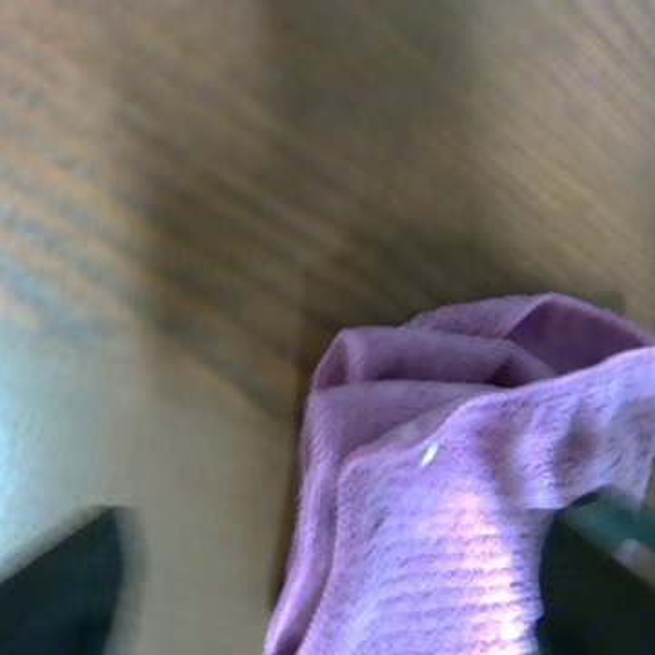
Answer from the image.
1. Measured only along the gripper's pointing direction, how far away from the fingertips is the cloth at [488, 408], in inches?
Approximately 2.5 in.
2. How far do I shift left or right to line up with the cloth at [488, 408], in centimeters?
Right 4.5 cm.
